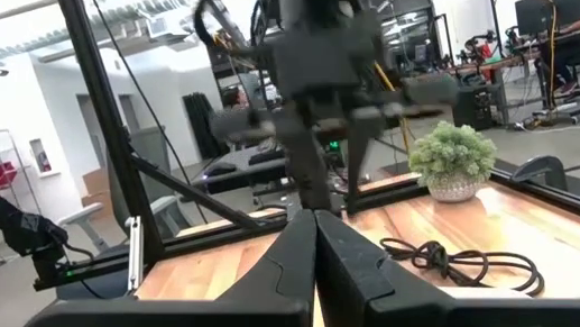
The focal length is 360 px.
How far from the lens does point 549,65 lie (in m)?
4.017

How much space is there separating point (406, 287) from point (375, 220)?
2.224 feet

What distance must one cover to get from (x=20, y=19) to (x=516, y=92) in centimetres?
583.5

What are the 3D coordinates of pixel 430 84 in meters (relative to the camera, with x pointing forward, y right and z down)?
(0.265, 0.102, -0.057)

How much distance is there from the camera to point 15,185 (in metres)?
4.351

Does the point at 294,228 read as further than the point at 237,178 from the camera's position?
No

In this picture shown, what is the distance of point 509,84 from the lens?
4.468 metres

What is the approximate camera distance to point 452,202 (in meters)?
0.708

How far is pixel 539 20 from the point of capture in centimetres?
398.8

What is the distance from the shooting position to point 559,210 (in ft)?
1.905

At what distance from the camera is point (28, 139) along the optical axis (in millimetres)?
4424

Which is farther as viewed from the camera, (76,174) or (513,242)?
(76,174)

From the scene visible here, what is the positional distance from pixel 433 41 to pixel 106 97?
5.256 metres

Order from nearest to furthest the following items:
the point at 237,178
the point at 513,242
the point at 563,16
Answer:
1. the point at 513,242
2. the point at 237,178
3. the point at 563,16

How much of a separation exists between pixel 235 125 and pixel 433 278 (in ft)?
1.154

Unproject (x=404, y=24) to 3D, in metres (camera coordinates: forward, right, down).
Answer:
(5.202, 1.634, -1.989)

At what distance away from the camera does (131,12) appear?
4.232 meters

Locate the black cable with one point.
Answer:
(465,262)
